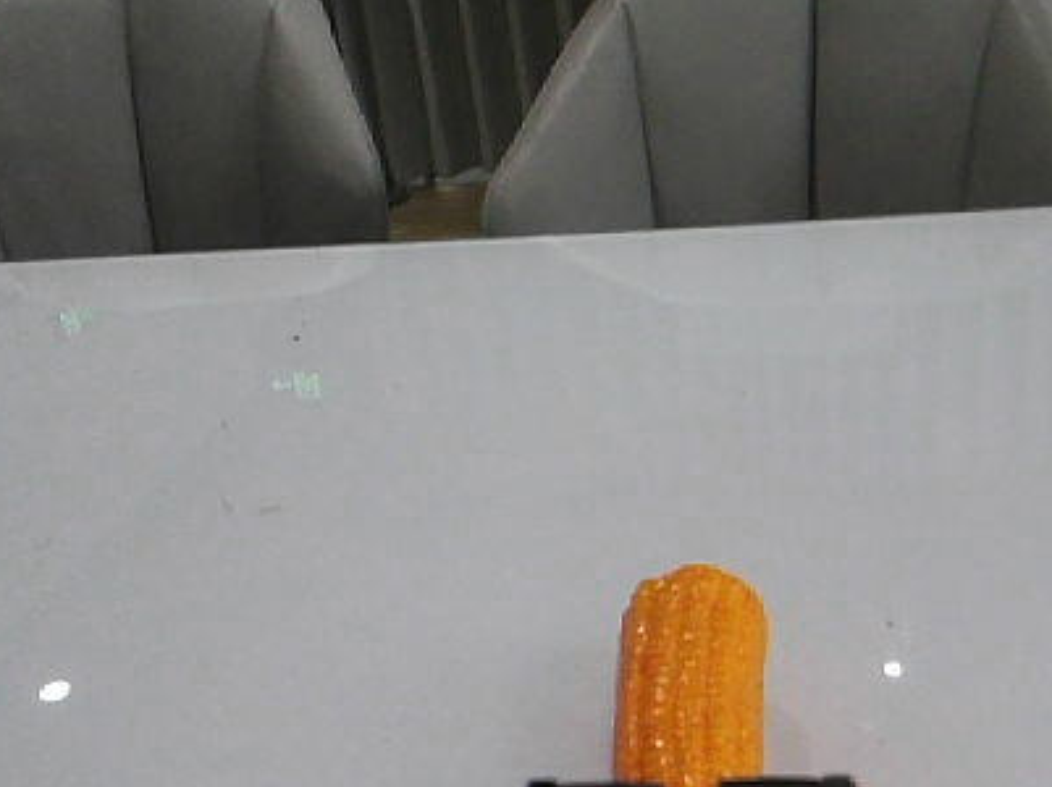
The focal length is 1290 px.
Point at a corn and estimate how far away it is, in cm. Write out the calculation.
Position in the image: (693, 667)
Edges: (618, 710), (764, 717)
Size in pixels = sqrt((764 - 618)^2 + (717 - 710)^2) = 146 px
Real size: about 4.2 cm
Distance = focal length * real size / size in pixels = 1290 * 4.2 / 146 = 37.1 cm
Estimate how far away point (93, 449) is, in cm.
65.4
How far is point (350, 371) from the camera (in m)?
0.724
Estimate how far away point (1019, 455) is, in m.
0.563
